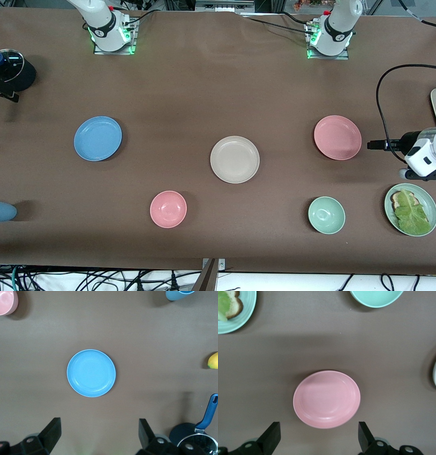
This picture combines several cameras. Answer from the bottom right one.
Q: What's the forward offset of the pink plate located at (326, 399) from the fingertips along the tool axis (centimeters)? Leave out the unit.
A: 24.1
